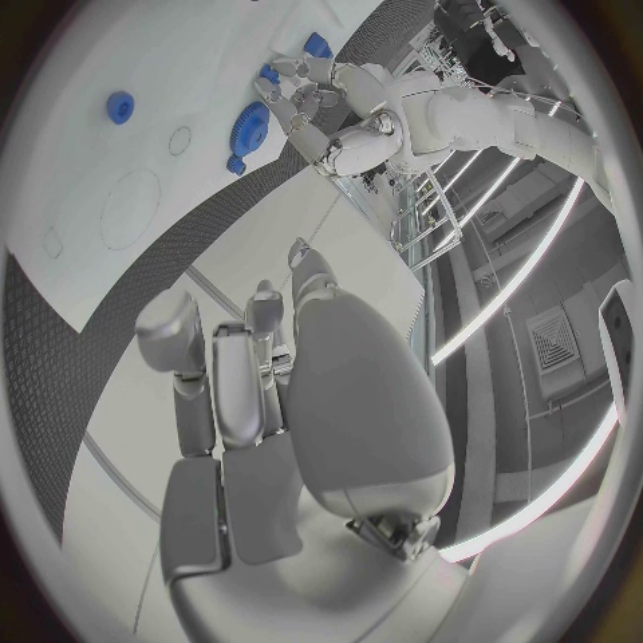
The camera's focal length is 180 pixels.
Estimate, in the real 3D scene, the distance from the surface at (261, 170) to the surface at (470, 267). Use a full sentence.
The surface at (261, 170) and the surface at (470, 267) sit about 318 centimeters from each other.
Estimate, in the real 3D scene, the distance from the surface at (264, 141) to the surface at (237, 173). Use a full sentence.
The surface at (264, 141) and the surface at (237, 173) sit about 8 centimeters from each other.
Estimate, in the real 3D scene, the distance from the surface at (166, 417) to the surface at (212, 286). Use a full sentence.
The surface at (166, 417) and the surface at (212, 286) sit about 61 centimeters from each other.
which is nearer, the surface at (212, 286) or the surface at (237, 173)
Use a full sentence.
Of the surface at (212, 286) and the surface at (237, 173), the camera is closer to the surface at (237, 173).
